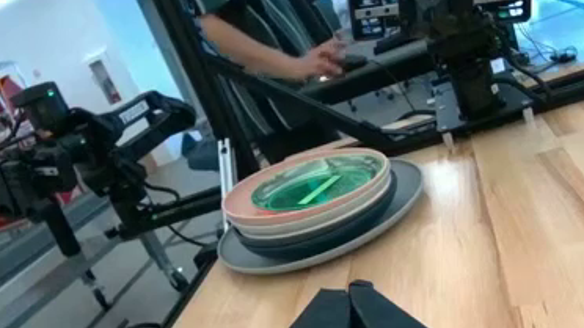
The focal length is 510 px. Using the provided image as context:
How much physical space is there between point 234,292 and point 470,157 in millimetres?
338

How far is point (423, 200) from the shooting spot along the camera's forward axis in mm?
570

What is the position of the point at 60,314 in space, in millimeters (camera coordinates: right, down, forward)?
(-1287, 839, 2787)

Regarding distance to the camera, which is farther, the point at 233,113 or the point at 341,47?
the point at 341,47

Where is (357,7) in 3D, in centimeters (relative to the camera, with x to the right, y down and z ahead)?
(7.1, -16.8, 56.8)

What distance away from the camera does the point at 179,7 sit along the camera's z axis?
0.744 m

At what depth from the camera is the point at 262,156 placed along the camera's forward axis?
896mm

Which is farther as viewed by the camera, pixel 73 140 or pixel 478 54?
pixel 73 140

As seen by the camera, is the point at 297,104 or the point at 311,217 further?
the point at 297,104

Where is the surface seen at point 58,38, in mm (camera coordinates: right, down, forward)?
(-2473, -1320, 5611)

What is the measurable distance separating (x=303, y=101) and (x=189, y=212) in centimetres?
28.6

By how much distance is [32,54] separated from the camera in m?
5.560

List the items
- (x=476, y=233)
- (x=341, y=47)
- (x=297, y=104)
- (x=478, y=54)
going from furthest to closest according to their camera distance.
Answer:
1. (x=341, y=47)
2. (x=297, y=104)
3. (x=478, y=54)
4. (x=476, y=233)

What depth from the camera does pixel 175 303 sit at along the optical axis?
0.561 metres

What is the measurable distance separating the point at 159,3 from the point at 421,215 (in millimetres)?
472

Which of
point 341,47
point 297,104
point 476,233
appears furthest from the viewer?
point 341,47

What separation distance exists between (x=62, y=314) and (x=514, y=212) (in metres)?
2.858

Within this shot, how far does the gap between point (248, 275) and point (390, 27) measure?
1.024 feet

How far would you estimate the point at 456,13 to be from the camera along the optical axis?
1.722 ft

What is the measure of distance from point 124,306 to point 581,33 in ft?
10.972

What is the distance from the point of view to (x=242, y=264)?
0.547 metres

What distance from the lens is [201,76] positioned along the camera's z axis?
2.520ft

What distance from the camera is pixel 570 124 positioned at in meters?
0.617
